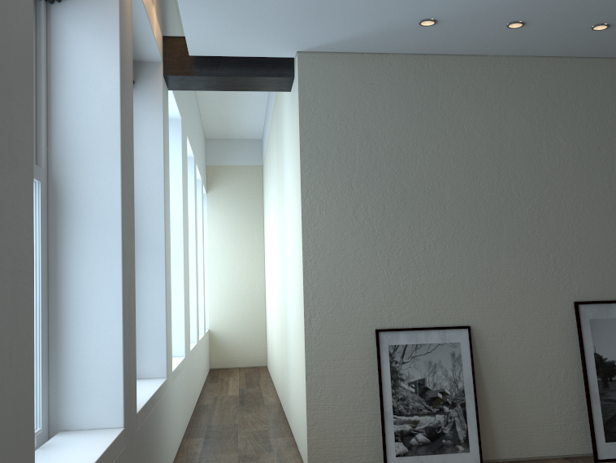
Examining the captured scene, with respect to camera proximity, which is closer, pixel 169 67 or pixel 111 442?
pixel 111 442

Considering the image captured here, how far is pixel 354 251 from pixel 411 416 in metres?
1.23

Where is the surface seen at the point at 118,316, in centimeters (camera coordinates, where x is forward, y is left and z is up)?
(333, 87, -39)

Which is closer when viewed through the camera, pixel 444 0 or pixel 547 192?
pixel 444 0

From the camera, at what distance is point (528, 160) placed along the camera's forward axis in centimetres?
534

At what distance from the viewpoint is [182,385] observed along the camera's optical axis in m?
6.55

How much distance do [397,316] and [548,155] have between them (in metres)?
1.67

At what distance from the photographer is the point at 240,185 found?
12624mm

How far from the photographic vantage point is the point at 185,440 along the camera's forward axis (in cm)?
633

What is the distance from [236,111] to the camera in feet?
35.2

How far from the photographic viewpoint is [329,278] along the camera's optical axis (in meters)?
5.12

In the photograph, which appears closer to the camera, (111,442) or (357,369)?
(111,442)

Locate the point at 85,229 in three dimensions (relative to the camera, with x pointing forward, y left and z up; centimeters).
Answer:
(335, 101, 1)

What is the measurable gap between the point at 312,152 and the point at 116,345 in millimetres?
2343

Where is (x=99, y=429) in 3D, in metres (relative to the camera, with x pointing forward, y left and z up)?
(3.28, 0.94, -0.89)

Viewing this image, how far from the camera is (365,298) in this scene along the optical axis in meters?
5.13

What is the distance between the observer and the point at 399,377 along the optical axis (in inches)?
198

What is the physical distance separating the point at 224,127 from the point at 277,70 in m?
6.35

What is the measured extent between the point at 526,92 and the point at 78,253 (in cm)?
357

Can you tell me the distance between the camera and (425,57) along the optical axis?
533 centimetres

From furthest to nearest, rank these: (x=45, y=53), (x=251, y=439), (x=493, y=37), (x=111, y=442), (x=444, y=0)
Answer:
(x=251, y=439), (x=493, y=37), (x=444, y=0), (x=45, y=53), (x=111, y=442)

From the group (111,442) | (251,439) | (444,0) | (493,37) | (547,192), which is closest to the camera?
(111,442)

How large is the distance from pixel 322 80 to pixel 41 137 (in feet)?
7.92
